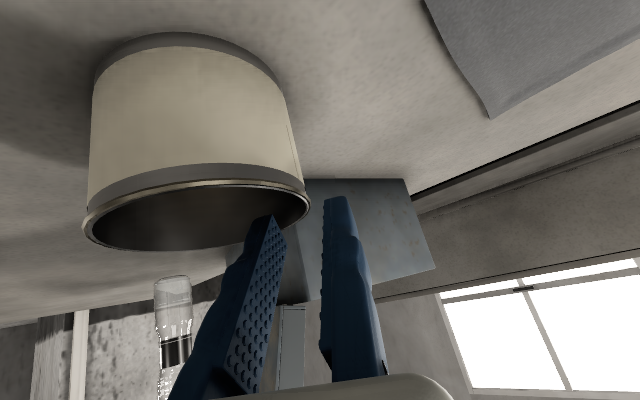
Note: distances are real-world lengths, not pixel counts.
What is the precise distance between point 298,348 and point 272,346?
0.023 m

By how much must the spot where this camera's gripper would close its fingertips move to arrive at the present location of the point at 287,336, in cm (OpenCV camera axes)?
(-3.2, 10.4, 8.5)

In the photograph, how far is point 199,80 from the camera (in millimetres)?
110

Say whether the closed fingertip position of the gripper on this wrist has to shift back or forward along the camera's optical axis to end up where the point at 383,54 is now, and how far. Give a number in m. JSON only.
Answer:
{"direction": "forward", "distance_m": 0.019}

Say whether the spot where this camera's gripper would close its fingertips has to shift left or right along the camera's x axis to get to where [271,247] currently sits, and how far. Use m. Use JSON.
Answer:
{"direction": "left", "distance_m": 0.027}

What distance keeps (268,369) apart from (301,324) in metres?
0.044

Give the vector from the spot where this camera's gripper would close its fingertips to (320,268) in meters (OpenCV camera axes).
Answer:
(-0.004, 0.058, 0.123)

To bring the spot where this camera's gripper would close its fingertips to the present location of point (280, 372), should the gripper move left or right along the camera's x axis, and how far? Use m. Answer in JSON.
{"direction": "left", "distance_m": 0.036}

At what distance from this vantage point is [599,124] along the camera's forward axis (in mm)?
383

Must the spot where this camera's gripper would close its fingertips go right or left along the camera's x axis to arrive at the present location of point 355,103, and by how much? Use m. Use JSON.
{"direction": "right", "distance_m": 0.021}

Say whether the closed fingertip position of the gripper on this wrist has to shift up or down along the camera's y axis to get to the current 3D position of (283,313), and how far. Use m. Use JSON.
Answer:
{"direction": "down", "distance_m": 0.088}

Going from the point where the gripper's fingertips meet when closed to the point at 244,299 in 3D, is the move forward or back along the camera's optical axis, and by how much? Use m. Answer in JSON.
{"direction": "back", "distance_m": 0.046}

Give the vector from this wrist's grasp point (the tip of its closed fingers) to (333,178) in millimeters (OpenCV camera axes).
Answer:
(11, -34, 178)

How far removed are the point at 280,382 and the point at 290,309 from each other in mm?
53

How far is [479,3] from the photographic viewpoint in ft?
0.439

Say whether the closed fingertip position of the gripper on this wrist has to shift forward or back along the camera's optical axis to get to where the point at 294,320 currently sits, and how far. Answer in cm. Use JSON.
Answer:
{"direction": "forward", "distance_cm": 9.3}

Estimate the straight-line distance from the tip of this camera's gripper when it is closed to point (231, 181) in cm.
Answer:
5.6

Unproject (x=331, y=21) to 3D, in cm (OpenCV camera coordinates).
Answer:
(0.6, -8.6, 12.9)

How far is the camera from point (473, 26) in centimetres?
14.6

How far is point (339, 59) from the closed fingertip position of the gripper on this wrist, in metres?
0.090
